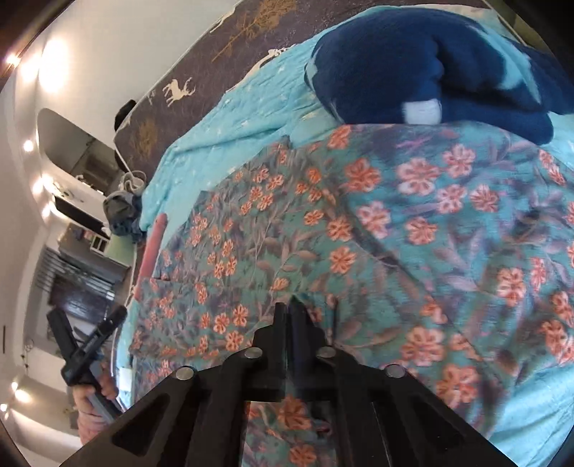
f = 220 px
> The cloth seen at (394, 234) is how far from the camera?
The cloth seen at (394, 234) is at a depth of 10.1 centimetres.
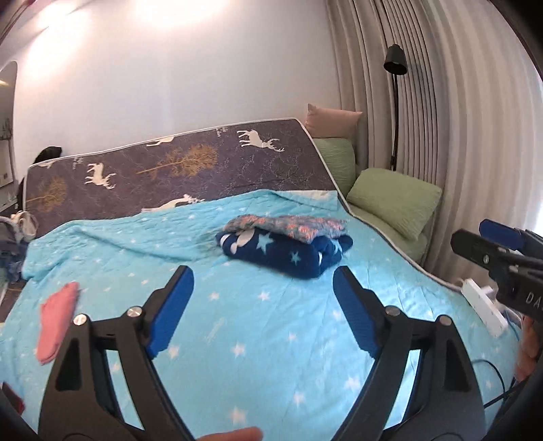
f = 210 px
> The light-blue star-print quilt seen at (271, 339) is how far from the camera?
The light-blue star-print quilt seen at (271, 339) is at a depth of 28.5 centimetres.
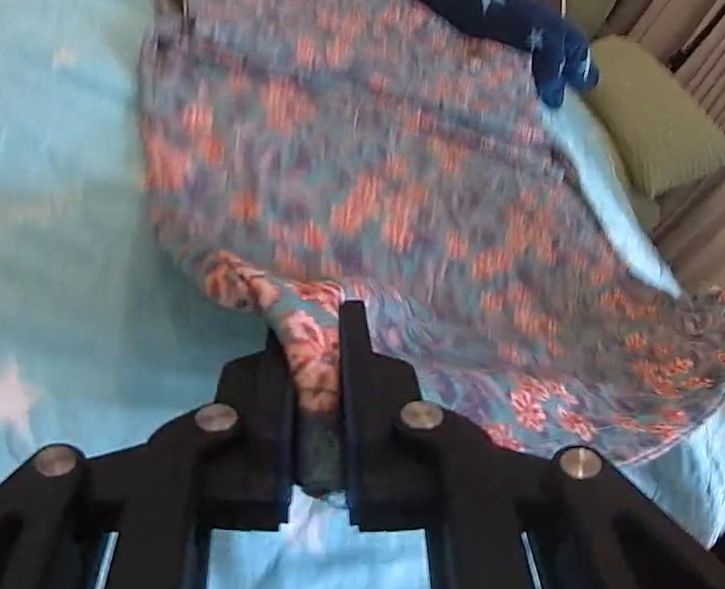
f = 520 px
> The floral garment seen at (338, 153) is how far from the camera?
The floral garment seen at (338, 153) is at a depth of 29.9 centimetres.
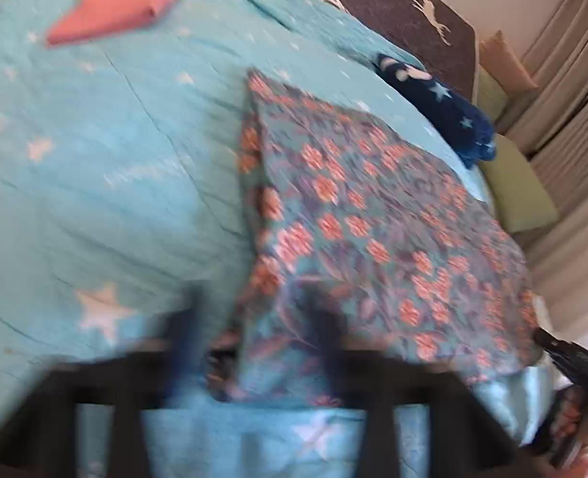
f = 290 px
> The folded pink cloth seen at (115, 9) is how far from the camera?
The folded pink cloth seen at (115, 9) is at a depth of 25.5 centimetres.
